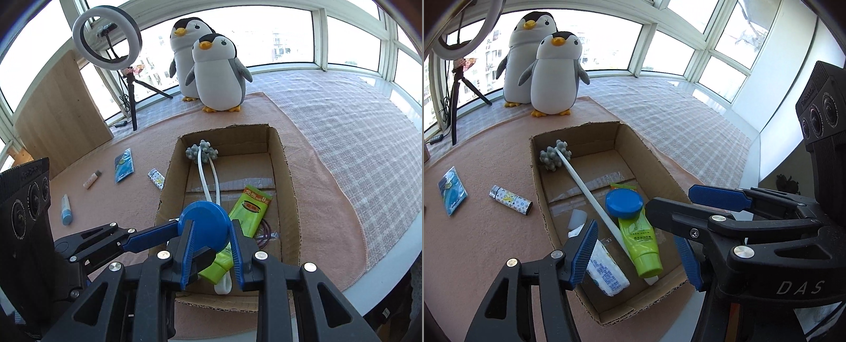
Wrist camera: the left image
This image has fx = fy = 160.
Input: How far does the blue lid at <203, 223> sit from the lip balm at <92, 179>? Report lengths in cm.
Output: Looks like 42.8 cm.
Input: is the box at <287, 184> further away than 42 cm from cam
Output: no
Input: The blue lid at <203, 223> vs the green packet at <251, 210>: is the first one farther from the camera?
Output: no
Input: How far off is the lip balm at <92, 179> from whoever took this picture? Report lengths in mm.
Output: That's 383 mm.
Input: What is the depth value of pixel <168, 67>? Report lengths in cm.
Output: Roughly 48.2 cm from the viewpoint.
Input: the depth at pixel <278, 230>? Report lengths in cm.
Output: 21.1 cm.
